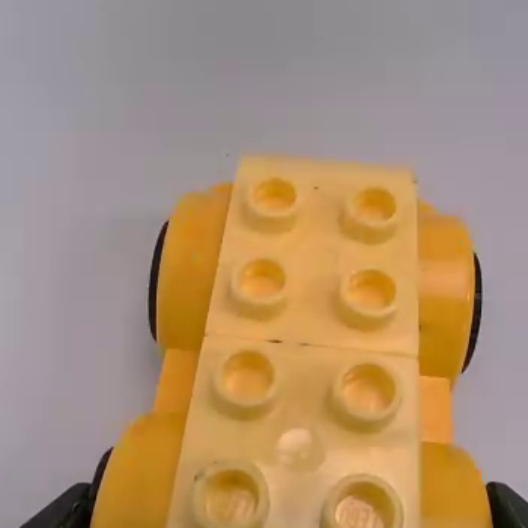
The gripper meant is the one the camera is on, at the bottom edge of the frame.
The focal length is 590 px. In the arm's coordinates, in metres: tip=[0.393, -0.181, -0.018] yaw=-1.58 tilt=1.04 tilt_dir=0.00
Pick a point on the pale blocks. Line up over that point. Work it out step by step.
Pale blocks: at (297, 449)
Where the gripper would land: (280, 519)
Offset right in the image ≈ 0.002 m
Offset up in the image ≈ 0.003 m
Image right, in the arm's axes = (cos(yaw), sin(yaw)) = (cos(-1.58), sin(-1.58)) = (-0.009, -1.000)
Image up, in the arm's axes = (-sin(yaw), cos(yaw)) = (1.000, -0.009)
Move = offset right · image right + offset up · image up = 0.002 · (-0.009, -1.000) + 0.003 · (1.000, -0.009) = (0.003, -0.002) m
New position = tip + move = (0.393, -0.181) + (0.003, -0.002) = (0.396, -0.183) m
Distance to move = √(0.003² + (-0.002)²) = 0.004 m
Lined up before the move (within 0.02 m)? 0.004 < 0.02, so yes
